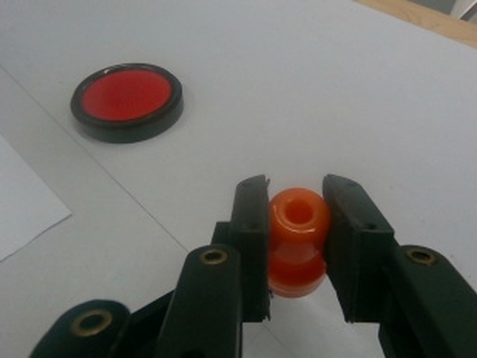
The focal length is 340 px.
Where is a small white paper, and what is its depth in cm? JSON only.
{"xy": [0, 204], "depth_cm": 17.3}
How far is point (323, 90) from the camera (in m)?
0.247
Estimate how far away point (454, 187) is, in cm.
19.3
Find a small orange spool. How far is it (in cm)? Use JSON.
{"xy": [300, 215], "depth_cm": 9.6}
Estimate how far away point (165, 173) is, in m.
0.191
